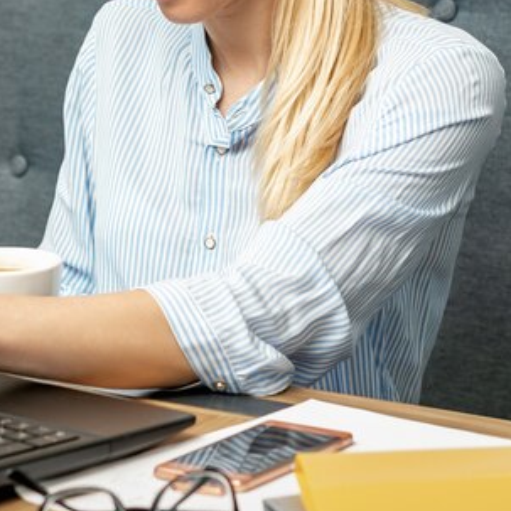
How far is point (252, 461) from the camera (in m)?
1.520
